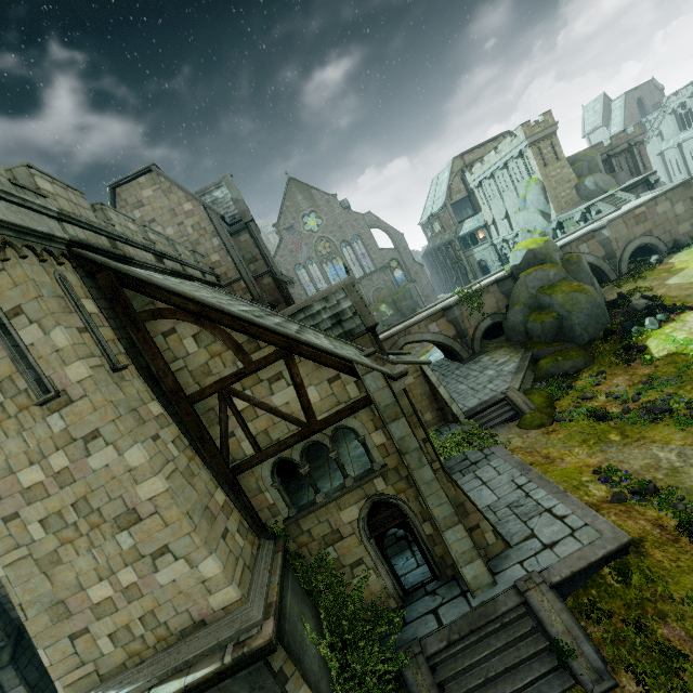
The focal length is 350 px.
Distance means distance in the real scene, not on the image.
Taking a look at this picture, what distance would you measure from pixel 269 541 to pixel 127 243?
34.5 feet

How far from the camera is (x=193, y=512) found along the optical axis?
786 cm

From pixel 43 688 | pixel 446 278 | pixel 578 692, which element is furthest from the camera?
pixel 446 278

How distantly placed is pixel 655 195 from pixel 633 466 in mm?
27917

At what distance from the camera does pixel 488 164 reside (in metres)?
45.9

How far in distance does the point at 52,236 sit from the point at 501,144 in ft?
157

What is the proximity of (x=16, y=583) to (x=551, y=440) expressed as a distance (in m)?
19.2

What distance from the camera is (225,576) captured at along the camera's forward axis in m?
7.65

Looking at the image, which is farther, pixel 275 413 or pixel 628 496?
pixel 628 496

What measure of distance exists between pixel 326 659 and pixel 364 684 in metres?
1.16

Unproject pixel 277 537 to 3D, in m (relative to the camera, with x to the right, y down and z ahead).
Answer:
(-2.02, 5.62, 10.20)

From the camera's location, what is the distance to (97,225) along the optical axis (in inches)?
397

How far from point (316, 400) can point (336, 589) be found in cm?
586

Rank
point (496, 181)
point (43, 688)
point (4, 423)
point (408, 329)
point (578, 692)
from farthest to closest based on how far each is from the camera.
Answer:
point (496, 181), point (408, 329), point (43, 688), point (578, 692), point (4, 423)

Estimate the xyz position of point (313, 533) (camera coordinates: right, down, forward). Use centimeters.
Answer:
(-100, 565, 1048)

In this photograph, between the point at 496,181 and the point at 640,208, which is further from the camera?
the point at 496,181

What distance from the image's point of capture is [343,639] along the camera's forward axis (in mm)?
10805

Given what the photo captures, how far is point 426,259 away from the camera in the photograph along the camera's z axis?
2793 inches

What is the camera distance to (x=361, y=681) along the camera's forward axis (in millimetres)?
9352

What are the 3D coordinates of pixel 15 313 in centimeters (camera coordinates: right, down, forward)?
(-669, -67, 701)

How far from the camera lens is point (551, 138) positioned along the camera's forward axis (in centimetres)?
3884

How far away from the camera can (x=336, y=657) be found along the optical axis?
10.3 m
